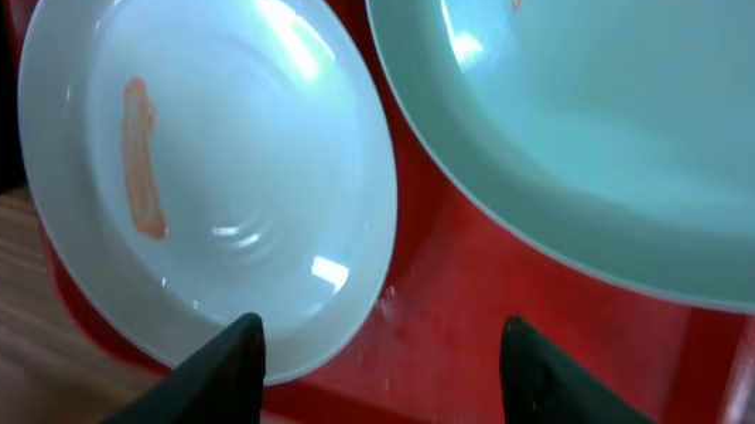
1. Q: fingertip offset to the red tray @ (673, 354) in gripper frame? Answer in a sentence.
I can touch the red tray with my fingertips by moving 9.7 cm to the right, 4.8 cm down and 4.1 cm forward.
2. To grab the plate @ (208, 146), do I steer left or right? Answer in a sentence.
Relative to my fingers, the plate @ (208, 146) is on my left.
3. What is the depth gap between the gripper fingertips and the plate @ (208, 146), along the approach direction only? Answer in a sentence.
The axial distance from the jaws to the plate @ (208, 146) is 11.0 cm.
